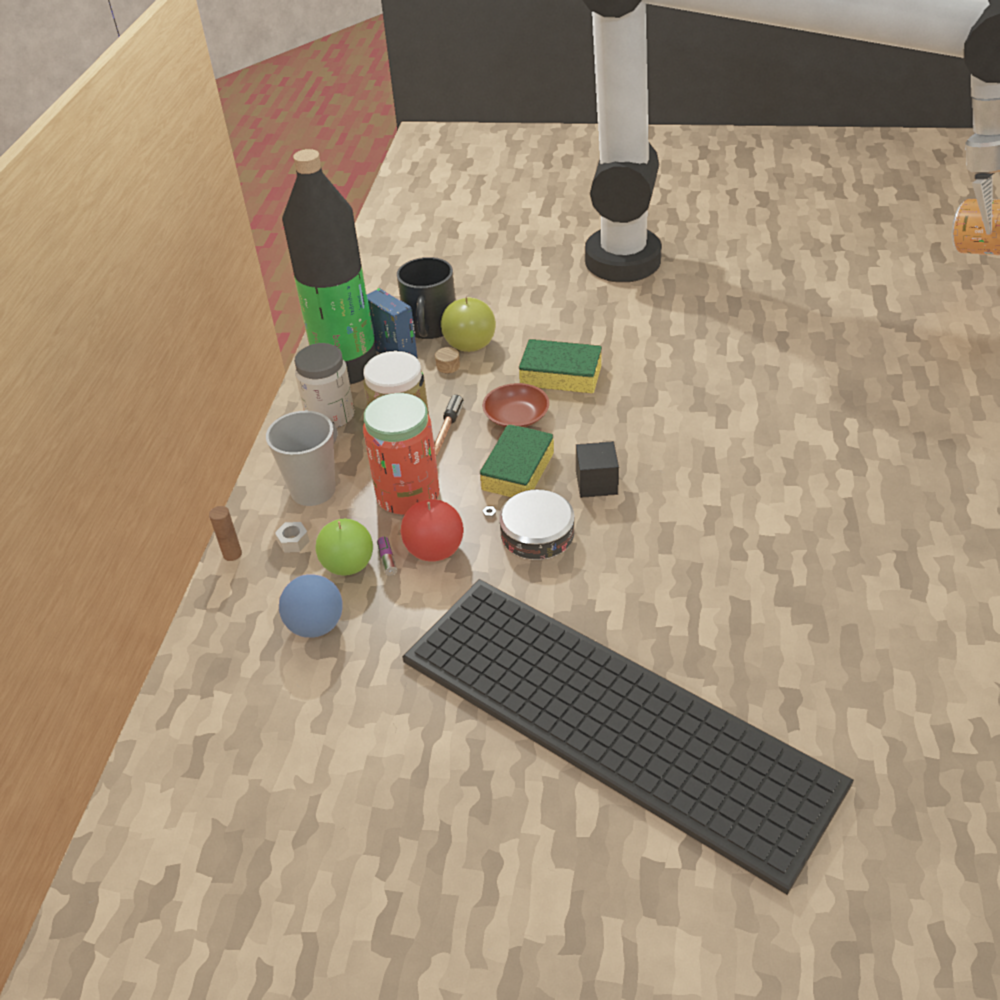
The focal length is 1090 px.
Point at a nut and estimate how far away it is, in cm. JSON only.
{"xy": [290, 532], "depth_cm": 126.8}
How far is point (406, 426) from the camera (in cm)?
120.3
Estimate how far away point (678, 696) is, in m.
1.061
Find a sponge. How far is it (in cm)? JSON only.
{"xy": [516, 461], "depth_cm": 129.8}
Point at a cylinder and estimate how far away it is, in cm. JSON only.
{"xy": [447, 360], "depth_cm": 146.8}
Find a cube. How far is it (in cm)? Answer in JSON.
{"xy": [597, 469], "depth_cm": 126.2}
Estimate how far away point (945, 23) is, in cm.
133.1
